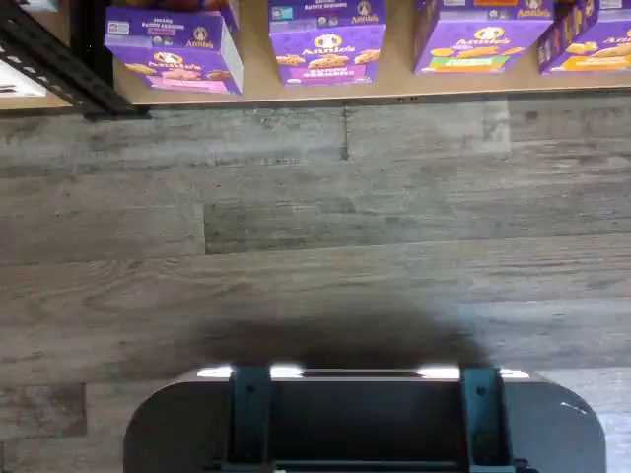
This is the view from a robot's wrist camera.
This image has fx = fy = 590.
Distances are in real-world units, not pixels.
how far apart the spot at pixel (58,270) and the spot at pixel (263,347)
Answer in a sentence.
The spot at pixel (58,270) and the spot at pixel (263,347) are 355 mm apart.
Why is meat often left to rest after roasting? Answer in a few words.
To help it keep its juices
How much farther into the scene does the spot at pixel (246,235) lie than the spot at pixel (490,401)? Answer in a sentence.
The extra depth of the spot at pixel (246,235) over the spot at pixel (490,401) is 375 mm.
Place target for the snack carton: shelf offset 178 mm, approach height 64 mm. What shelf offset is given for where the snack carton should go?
The shelf offset given is 178 mm.
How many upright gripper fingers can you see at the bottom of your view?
There are two gripper fingers.
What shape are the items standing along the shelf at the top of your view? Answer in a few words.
Rectangular boxes
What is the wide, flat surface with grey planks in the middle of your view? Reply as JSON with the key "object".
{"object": "wood-plank floor"}
Any idea how far the grey wood-plank floor near (324,227) is from the spot at pixel (590,74)? Answer in a sentence.
distance from the grey wood-plank floor near (324,227) to the spot at pixel (590,74) is roughly 464 mm
